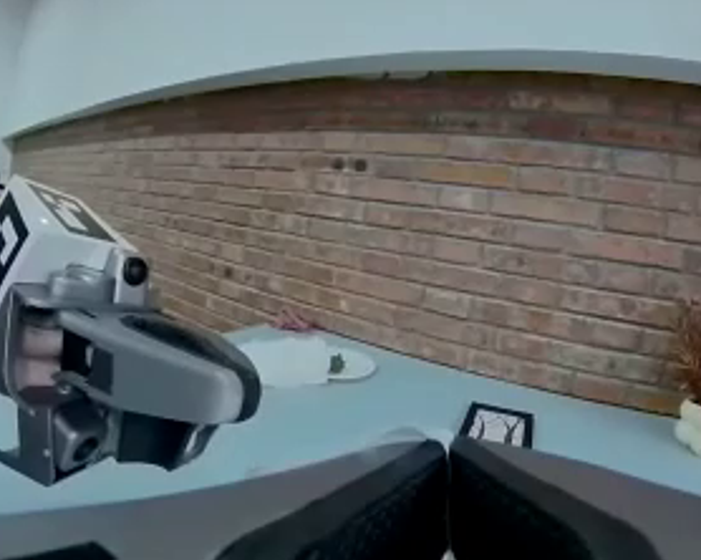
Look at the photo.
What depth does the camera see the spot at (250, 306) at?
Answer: The range from the camera to the spot at (250, 306) is 120.3 cm.
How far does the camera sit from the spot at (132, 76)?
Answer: The distance between the camera and the spot at (132, 76) comes out to 139.9 cm.
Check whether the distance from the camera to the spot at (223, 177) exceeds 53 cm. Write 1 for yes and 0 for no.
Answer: 1
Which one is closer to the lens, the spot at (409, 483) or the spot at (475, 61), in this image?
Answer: In this photo, of the spot at (409, 483) and the spot at (475, 61), the one closer to the camera is the spot at (409, 483).
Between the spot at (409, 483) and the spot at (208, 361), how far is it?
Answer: The Euclidean distance from the spot at (208, 361) to the spot at (409, 483) measures 12.1 cm.
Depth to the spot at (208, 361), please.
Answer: The camera sees the spot at (208, 361) at a depth of 18.1 cm.
